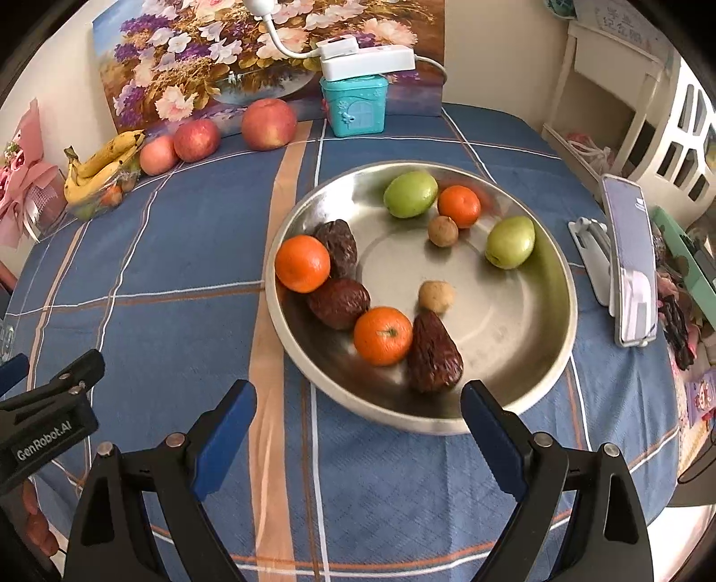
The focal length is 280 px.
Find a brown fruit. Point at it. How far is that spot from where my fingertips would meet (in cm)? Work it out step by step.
Where the fingertips would meet: pixel (359, 383), depth ≈ 12.9 cm
Brown fruit: pixel (433, 356), depth ≈ 14.9 cm
Ahead = object depth - fingertip depth = 14.9 - 12.9 = 2.0 cm
Right of the fingertips ≈ 4.2 cm
Down from the fingertips ≈ -0.9 cm
Straight-line distance = √(ahead² + right² + down²) = √(2.0² + 4.2² + (-0.9)²) = 4.7 cm
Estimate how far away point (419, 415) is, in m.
0.136
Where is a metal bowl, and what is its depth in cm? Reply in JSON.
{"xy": [510, 324], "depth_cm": 18.6}
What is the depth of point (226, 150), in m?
0.328
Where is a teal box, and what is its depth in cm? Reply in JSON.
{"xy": [354, 104], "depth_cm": 27.4}
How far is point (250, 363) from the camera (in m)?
0.181
